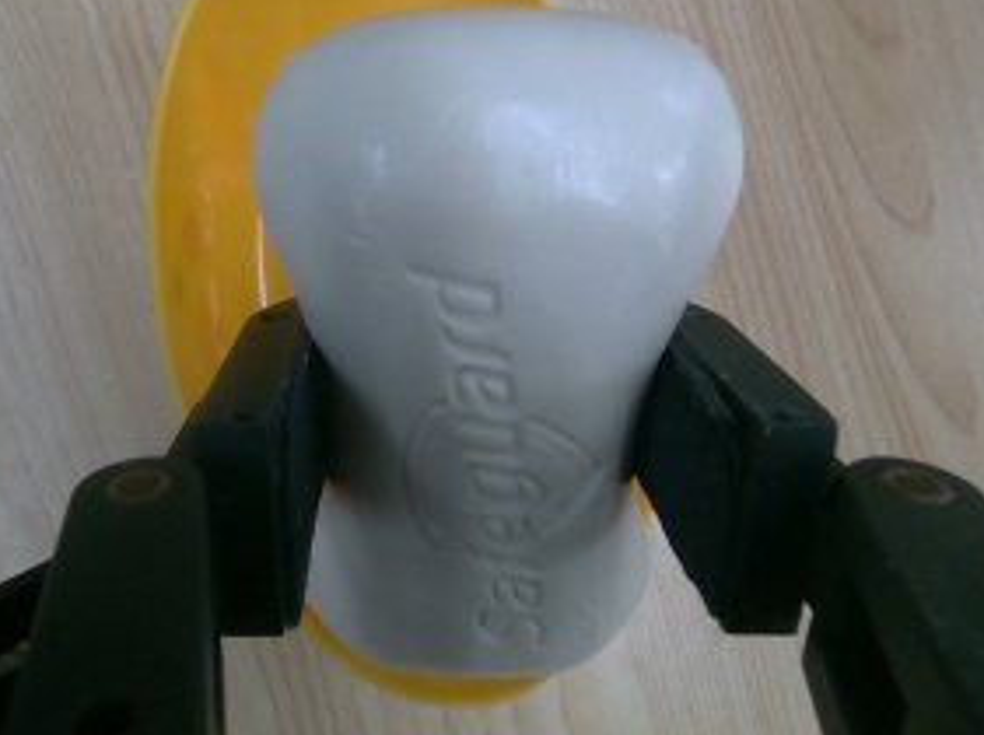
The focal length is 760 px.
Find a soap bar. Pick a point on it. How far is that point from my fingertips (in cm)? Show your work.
Where the fingertips would meet: at (479, 362), depth ≈ 11.2 cm
Soap bar: at (499, 155), depth ≈ 7.3 cm
Forward = object depth - fingertip depth = 7.3 - 11.2 = -3.9 cm
Right of the fingertips ≈ -0.1 cm
Down from the fingertips ≈ -2.2 cm
Total distance = √(forward² + right² + down²) = √((-3.9)² + (-0.1)² + (-2.2)²) = 4.5 cm
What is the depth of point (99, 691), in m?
0.05
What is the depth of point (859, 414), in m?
0.18
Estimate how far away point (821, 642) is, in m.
0.07
